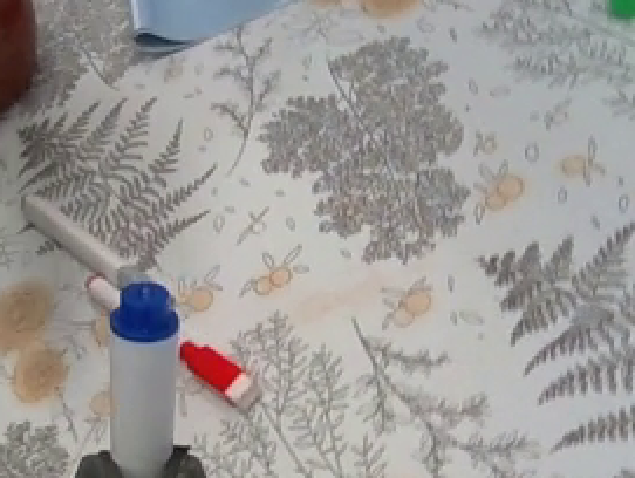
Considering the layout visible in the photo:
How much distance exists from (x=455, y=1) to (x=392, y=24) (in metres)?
0.030

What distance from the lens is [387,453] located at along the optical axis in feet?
1.067

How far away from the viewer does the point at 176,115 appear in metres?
0.476

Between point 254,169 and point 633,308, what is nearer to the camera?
point 633,308

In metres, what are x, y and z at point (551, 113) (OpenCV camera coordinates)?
(0.091, -0.048, 0.397)

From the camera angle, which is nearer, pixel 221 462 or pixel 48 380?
pixel 221 462

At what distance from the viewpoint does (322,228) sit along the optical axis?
0.399m

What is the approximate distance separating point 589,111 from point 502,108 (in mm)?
34

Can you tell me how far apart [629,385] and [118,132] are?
285mm

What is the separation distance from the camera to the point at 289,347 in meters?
0.366

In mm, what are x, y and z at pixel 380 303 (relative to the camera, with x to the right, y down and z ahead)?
(23, 25, 365)

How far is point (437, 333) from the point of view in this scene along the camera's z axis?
0.349m

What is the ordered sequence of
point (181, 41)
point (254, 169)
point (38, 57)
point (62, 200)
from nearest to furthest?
point (254, 169)
point (62, 200)
point (181, 41)
point (38, 57)

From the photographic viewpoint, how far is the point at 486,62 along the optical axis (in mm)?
427

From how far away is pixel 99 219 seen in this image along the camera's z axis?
0.449m

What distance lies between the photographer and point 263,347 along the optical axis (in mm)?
370

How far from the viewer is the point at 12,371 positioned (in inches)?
15.97

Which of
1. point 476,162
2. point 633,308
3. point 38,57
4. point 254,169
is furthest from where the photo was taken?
point 38,57

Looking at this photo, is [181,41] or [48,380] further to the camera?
[181,41]

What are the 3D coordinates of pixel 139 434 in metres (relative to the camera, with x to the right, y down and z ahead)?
(-0.025, 0.028, 0.129)

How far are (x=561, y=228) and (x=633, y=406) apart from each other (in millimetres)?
78

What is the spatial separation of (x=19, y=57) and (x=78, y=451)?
25.1 cm

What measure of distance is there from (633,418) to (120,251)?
23.4 centimetres
